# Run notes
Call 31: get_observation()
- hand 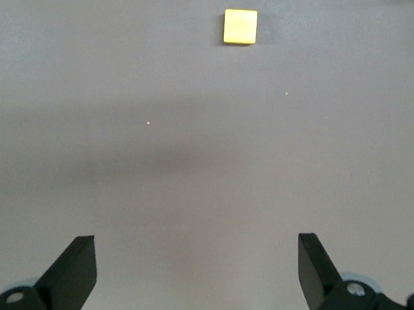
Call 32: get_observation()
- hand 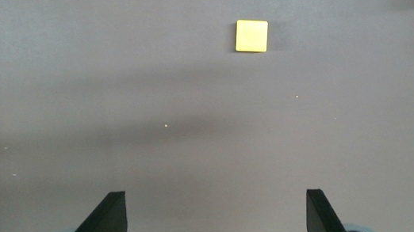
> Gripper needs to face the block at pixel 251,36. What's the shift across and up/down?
39 mm right; 97 mm up
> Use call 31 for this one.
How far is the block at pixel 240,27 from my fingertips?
~426 mm
